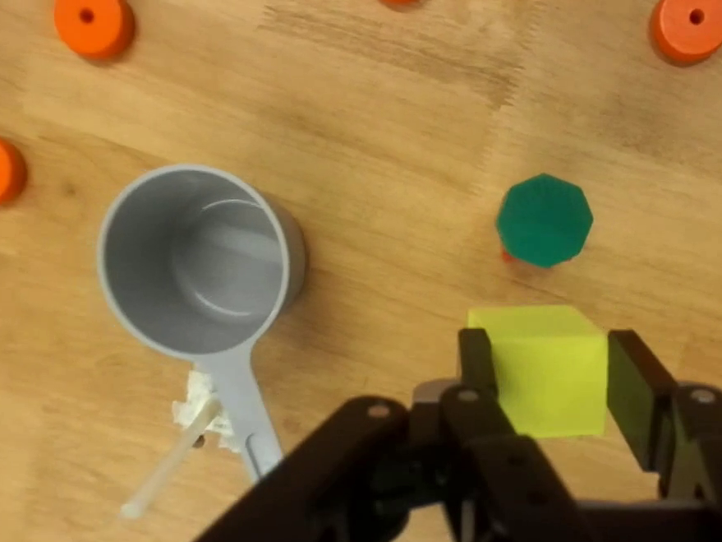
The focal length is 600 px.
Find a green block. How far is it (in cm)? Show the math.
Position in the image: (546, 215)
Edges: (503, 204), (586, 237)
Apparent size = √((586 - 503)² + (237 - 204)²) = 89 px
True size ≈ 3.7 cm
Distance = focal length · true size / apparent size = 600 · 3.7 / 89 = 24.9 cm
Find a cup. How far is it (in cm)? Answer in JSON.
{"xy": [203, 260], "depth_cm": 32.2}
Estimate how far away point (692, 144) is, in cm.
30.9
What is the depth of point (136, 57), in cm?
31.3
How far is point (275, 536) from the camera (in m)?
0.087
